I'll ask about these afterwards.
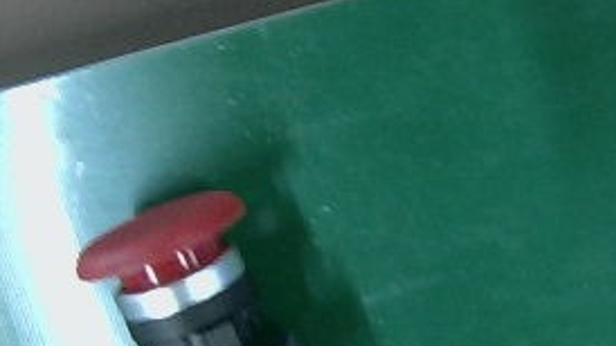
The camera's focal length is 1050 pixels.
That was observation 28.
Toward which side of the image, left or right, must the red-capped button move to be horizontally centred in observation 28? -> right
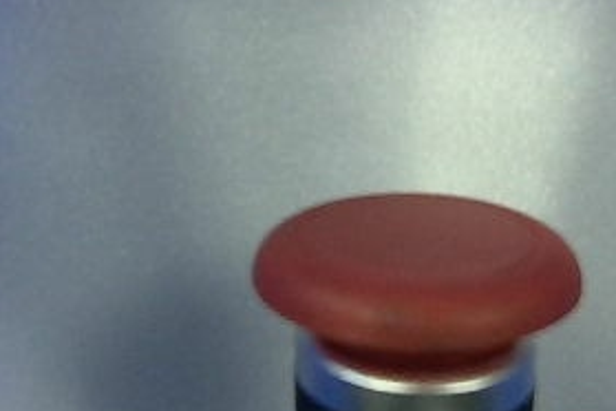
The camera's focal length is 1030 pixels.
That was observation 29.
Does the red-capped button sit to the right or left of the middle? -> right
